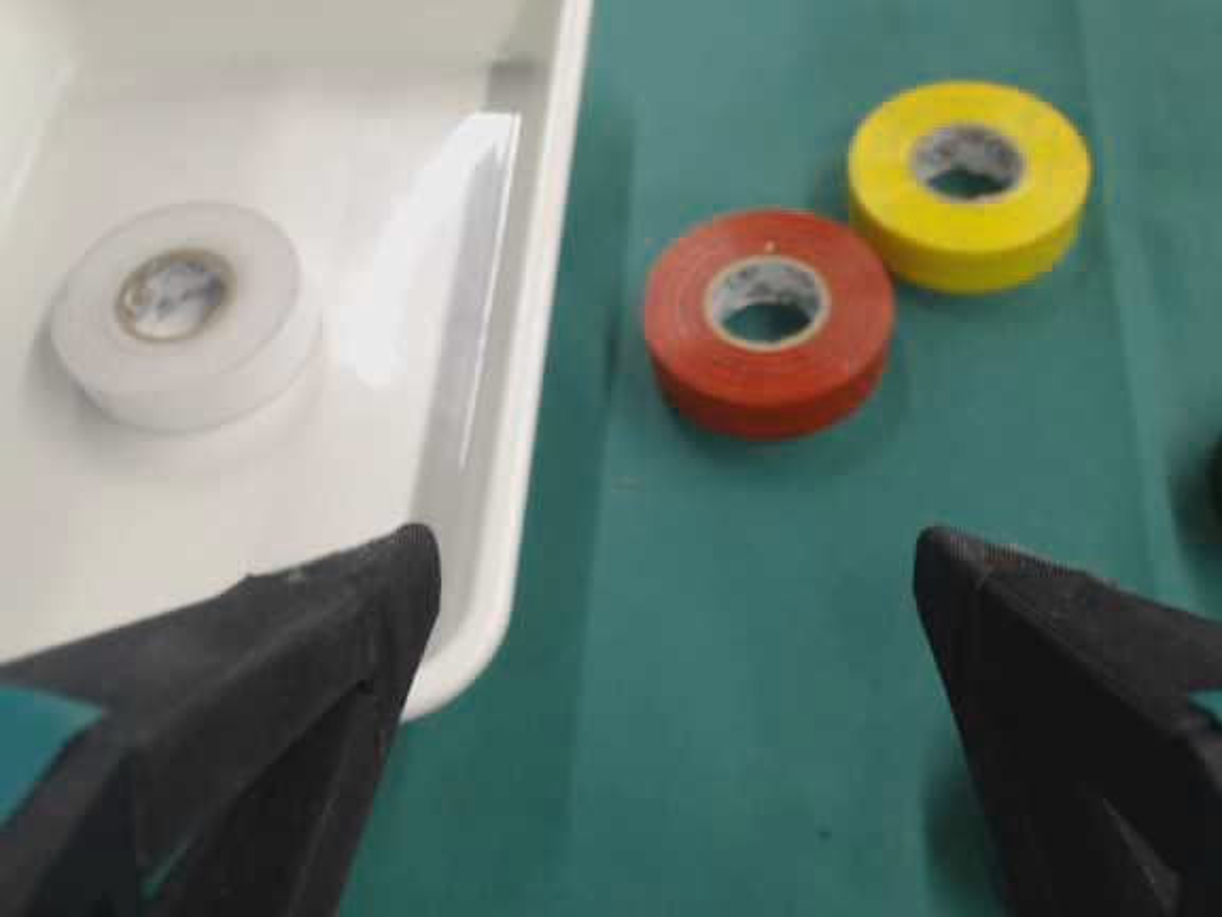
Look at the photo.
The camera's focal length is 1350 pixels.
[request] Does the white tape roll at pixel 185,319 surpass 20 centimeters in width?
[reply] no
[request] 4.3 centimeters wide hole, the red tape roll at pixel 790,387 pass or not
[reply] no
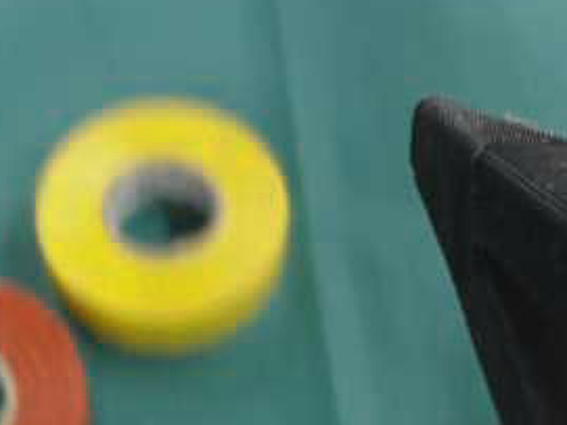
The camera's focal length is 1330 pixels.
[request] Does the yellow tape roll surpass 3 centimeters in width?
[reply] yes
